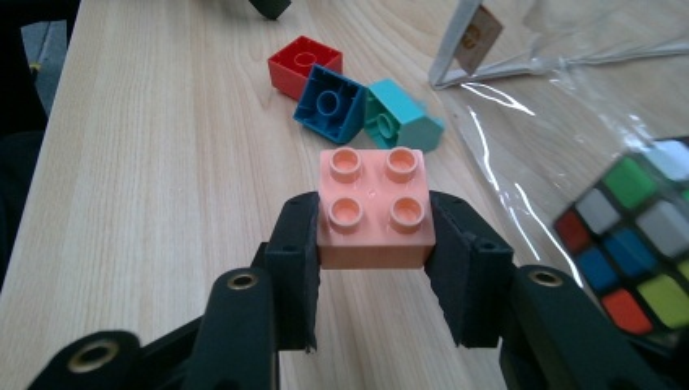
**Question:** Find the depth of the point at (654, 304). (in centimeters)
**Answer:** Its depth is about 12.3cm.

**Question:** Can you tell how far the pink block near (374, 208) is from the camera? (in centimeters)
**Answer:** I'd estimate 10.1cm.

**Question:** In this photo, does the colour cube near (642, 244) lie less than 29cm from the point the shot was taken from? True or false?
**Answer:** true

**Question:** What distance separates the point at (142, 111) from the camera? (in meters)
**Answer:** The point at (142, 111) sits about 0.210m away.

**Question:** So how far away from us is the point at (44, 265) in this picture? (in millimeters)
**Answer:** The point at (44, 265) sits about 154mm away.

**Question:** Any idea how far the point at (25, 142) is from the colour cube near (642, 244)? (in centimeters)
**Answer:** Just about 37.5cm.

